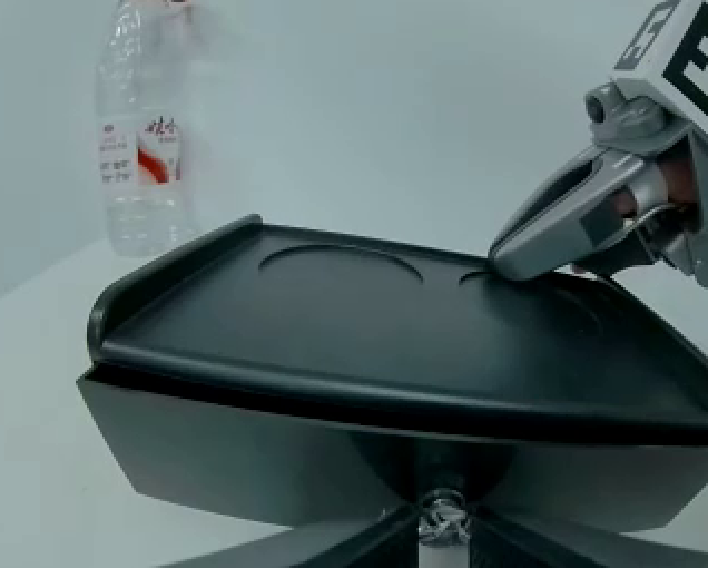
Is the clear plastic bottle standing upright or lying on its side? The bottle is standing upright.
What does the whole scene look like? A black tray-like surface with a raised edge and curved markings sits on a pale surface. A clear plastic item with a printed label stands behind it on the left. A grey mechanical gripper with a black-and-white marker reaches in from the right.
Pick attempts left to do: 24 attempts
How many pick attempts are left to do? There are 24 attempts left to do.
Between the point at x=386, y=350 and the spot at pixel x=330, y=301, which is further from where the shot was taken? spot at pixel x=330, y=301
How far from the camera would you say the spot at pixel x=343, y=134 is, in mm? 370
Of the spot at pixel x=364, y=413 and the spot at pixel x=671, y=217, which is a longer way from the camera? spot at pixel x=671, y=217
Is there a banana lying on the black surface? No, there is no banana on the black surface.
